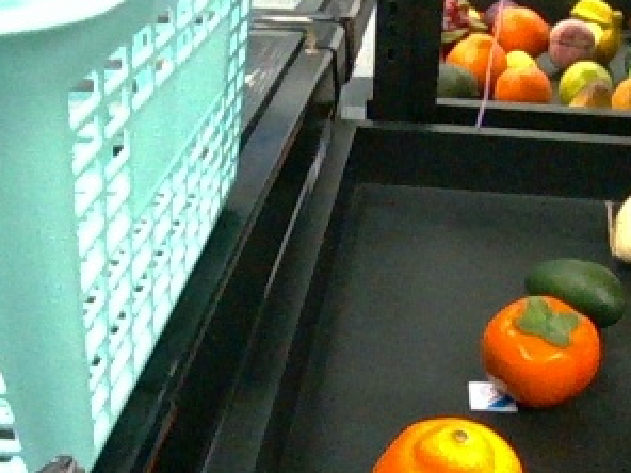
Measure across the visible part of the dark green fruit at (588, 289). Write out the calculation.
Physical size ≈ 8.1 cm
Edge pixels: (538, 266), (623, 306)
Apparent size = sqrt((623 - 538)^2 + (306 - 266)^2) = 94 px
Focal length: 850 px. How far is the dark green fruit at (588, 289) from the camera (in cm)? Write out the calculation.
Distance = focal length * physical size / apparent size = 850 * 8.1 / 94 = 73.2 cm
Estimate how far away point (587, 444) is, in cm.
62.3
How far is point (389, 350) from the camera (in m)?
0.721
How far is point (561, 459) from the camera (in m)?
0.607
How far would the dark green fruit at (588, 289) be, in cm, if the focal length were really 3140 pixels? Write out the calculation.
Distance = focal length * physical size / apparent size = 3140 * 8.1 / 94 = 270.6 cm
